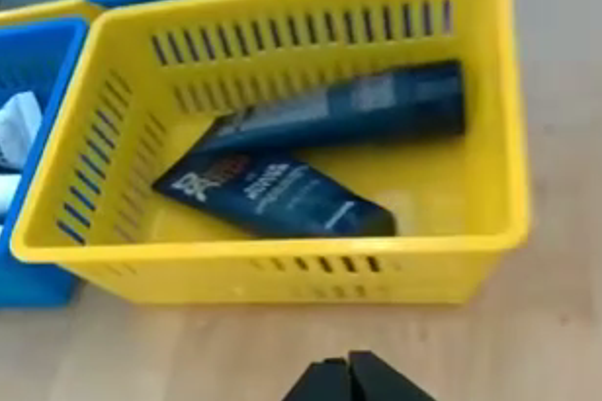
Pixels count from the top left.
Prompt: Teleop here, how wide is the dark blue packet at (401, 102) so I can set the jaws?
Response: Looks like 22 millimeters.

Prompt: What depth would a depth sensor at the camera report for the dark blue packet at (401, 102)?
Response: Roughly 227 millimeters from the viewpoint.

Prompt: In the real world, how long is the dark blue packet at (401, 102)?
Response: Probably 97 millimeters.

